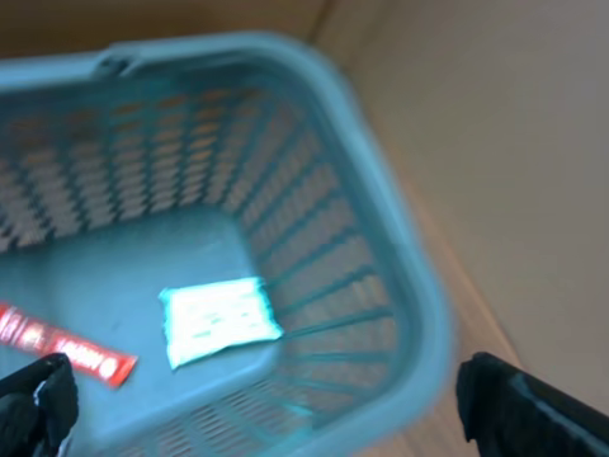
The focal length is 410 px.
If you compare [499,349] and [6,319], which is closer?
[6,319]

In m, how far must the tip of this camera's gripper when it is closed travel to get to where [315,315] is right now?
0.340

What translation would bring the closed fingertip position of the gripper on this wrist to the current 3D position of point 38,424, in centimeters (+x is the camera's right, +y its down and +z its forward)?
(-4.5, 0.6, -1.7)

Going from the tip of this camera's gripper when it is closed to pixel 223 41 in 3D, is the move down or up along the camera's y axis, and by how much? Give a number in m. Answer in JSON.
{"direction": "up", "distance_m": 0.183}

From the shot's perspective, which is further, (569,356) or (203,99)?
(569,356)

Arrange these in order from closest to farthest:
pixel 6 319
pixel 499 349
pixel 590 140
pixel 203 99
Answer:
1. pixel 203 99
2. pixel 6 319
3. pixel 590 140
4. pixel 499 349

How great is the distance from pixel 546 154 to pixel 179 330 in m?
0.485

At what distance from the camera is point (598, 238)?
20.01 inches

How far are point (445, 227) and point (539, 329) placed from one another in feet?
0.649

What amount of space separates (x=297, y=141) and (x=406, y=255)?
0.474ft

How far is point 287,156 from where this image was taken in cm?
39.5

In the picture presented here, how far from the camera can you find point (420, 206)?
0.700m

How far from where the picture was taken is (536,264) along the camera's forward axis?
23.11 inches

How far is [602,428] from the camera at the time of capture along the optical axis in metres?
0.065

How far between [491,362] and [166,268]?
17.37 inches

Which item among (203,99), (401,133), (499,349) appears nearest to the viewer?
(203,99)

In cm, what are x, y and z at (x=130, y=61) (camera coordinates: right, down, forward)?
(-12.7, -12.1, 28.9)

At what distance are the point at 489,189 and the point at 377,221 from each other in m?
0.351

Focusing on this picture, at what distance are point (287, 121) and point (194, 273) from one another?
22.4cm

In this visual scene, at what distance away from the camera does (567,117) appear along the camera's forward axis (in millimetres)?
487

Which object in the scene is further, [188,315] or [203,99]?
[188,315]

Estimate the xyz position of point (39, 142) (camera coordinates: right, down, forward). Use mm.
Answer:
(-207, -67, 306)

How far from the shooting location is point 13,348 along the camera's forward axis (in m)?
0.398

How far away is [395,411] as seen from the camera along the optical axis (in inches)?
10.45

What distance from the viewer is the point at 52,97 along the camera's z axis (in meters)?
0.275

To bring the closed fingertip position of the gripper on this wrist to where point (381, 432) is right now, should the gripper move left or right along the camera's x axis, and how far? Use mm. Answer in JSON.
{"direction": "right", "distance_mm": 55}

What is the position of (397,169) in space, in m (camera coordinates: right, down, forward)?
(0.157, -0.100, 0.715)
